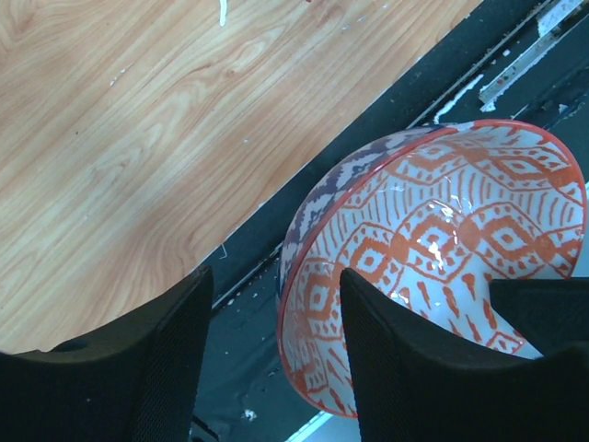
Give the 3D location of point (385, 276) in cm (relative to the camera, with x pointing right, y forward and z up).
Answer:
(4.0, 17.8, -2.5)

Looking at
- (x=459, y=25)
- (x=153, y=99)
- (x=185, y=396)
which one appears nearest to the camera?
(x=185, y=396)

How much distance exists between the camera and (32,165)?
0.235 m

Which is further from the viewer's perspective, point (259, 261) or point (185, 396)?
point (259, 261)

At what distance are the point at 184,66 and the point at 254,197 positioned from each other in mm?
90

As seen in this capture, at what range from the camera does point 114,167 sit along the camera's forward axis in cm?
24.3

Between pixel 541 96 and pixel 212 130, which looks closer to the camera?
pixel 212 130

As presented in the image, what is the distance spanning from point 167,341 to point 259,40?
20.2 cm

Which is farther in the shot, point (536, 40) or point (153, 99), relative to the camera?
point (536, 40)

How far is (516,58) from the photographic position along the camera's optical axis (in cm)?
26.8

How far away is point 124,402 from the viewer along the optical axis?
6.4 cm

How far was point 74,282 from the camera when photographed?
0.842ft

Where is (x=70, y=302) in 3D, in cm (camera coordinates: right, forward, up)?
(-15.2, 26.0, -5.5)

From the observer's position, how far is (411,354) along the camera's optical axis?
7.3cm

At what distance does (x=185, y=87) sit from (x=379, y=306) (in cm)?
19.1

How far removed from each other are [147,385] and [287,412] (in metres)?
0.257

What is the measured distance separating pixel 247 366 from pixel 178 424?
199 mm

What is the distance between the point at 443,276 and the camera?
7.01 inches

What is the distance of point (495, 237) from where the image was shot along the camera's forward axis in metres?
0.164

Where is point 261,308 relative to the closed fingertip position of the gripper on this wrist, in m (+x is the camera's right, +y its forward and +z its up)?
(-0.016, 0.134, -0.042)

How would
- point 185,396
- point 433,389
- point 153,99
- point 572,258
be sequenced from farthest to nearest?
1. point 153,99
2. point 572,258
3. point 185,396
4. point 433,389

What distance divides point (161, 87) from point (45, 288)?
0.153 m

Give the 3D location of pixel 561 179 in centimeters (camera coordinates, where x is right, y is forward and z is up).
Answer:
(8.6, 13.1, 1.3)

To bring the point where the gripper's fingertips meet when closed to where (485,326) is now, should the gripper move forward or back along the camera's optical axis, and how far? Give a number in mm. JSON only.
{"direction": "forward", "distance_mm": 21}

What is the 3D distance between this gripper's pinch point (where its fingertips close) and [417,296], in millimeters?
71

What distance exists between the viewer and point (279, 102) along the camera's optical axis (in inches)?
9.81

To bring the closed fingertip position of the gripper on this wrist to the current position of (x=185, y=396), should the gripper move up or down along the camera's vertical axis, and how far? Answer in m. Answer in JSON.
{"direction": "down", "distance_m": 0.028}
